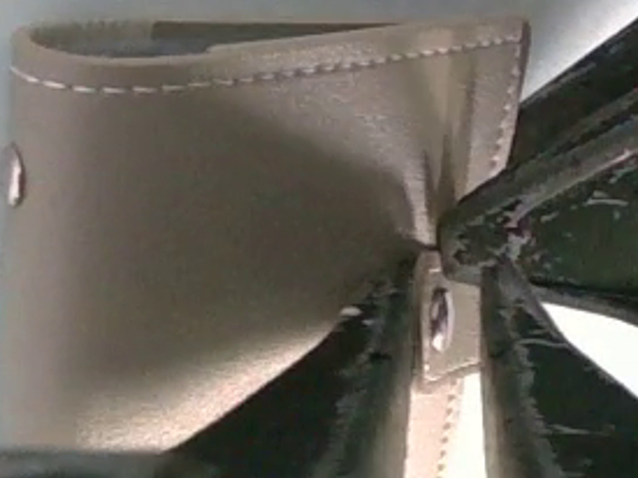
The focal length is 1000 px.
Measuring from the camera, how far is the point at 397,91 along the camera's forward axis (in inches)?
5.26

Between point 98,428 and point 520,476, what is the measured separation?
0.076 m

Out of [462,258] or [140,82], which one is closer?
[140,82]

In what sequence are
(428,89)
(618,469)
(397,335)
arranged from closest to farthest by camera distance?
(618,469)
(397,335)
(428,89)

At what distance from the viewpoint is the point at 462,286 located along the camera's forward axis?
6.31 inches

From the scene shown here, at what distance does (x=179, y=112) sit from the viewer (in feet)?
0.390

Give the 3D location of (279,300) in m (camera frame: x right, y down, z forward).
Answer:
(-0.005, 0.008, 0.140)

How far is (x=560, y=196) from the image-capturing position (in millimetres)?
140

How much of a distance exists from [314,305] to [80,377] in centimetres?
3.2

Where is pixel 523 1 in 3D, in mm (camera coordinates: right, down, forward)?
(33, -39, 158)

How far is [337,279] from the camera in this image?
14.4 centimetres

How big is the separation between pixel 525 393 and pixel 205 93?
0.052 m

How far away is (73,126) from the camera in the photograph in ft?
0.383

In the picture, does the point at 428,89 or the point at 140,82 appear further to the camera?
the point at 428,89

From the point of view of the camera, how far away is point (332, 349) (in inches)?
4.24

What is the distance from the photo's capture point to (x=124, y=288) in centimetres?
12.8

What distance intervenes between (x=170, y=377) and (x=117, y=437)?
0.034 feet

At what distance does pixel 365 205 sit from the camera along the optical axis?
140 millimetres

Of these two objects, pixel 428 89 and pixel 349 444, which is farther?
pixel 428 89

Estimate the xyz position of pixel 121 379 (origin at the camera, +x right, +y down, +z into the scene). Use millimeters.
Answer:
(-25, 18, 134)

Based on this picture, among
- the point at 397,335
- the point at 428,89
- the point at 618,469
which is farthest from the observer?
the point at 428,89

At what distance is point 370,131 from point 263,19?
0.067 ft

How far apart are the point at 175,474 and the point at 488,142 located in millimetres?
119
